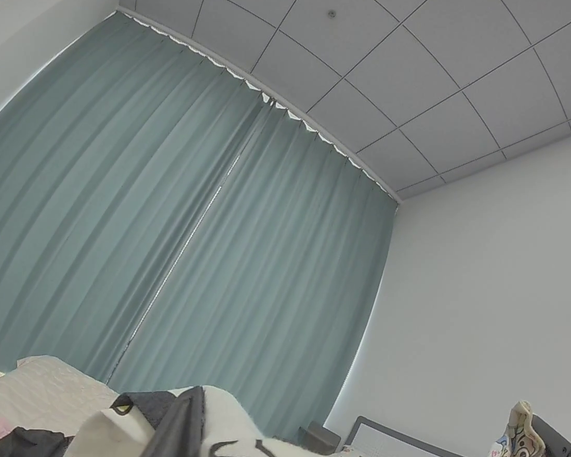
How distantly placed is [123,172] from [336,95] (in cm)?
173.6

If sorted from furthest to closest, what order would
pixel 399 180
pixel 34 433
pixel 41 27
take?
pixel 399 180
pixel 41 27
pixel 34 433

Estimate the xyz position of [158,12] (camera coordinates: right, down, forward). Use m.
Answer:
(-0.930, -1.892, 1.784)

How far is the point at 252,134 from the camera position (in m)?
2.117

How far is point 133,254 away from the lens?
145.2 centimetres

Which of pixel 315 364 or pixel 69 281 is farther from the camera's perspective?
pixel 315 364

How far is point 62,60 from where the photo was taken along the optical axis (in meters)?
1.406

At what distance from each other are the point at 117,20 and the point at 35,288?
7.719 ft

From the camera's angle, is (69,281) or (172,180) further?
(172,180)

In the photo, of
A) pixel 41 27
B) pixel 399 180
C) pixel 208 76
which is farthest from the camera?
pixel 399 180

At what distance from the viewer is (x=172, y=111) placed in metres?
1.800

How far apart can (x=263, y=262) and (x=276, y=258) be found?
11.4cm

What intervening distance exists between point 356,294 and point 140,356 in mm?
1776

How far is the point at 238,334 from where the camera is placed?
1.705 meters

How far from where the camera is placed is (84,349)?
1.169 meters

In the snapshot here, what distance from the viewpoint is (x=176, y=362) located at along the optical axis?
56.87 inches

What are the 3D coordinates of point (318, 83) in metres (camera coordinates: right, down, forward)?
(0.313, -1.155, 2.098)

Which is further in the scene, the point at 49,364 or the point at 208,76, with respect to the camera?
the point at 208,76

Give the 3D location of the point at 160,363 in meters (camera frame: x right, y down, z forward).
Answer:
(-0.724, 0.829, 1.391)

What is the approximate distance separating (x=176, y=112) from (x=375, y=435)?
2.646 metres

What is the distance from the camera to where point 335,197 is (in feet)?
7.980

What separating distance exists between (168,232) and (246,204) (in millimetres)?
604

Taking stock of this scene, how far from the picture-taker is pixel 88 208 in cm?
136.1
